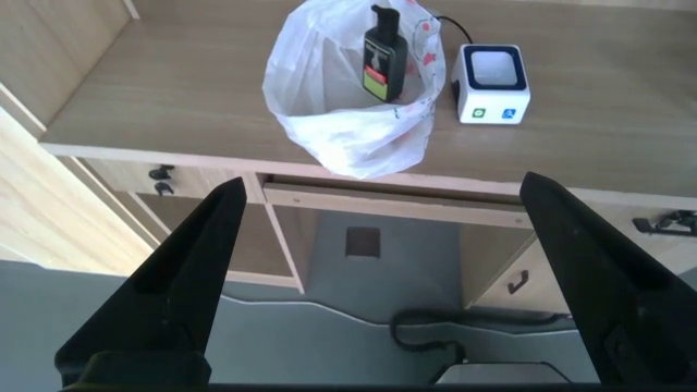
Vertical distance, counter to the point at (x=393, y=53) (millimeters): 92
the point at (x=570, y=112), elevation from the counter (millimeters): 0
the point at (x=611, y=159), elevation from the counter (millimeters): 0
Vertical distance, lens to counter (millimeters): 397
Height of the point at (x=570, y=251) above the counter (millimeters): 306
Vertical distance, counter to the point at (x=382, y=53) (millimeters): 85
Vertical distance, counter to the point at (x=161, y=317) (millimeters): 318
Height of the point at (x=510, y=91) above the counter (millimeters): 57
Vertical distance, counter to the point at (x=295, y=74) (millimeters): 18
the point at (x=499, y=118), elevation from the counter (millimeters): 17
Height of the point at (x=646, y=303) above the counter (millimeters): 323
